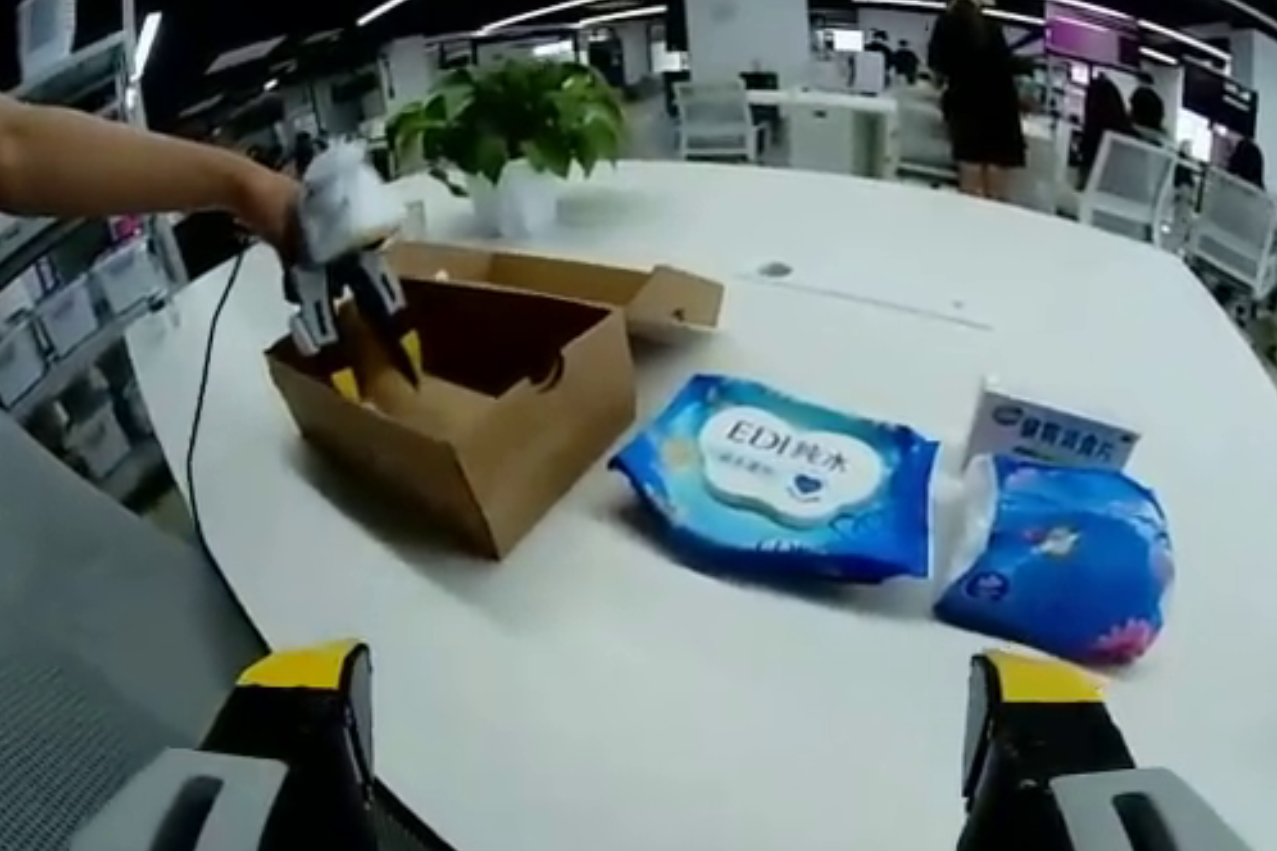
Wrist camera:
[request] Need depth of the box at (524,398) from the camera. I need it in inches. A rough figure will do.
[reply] approximately 11 in
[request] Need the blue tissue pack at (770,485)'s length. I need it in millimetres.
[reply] approximately 179 mm
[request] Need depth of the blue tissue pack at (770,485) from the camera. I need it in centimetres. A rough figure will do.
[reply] approximately 29 cm
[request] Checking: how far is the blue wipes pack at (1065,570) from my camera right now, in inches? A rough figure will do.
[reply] approximately 8 in
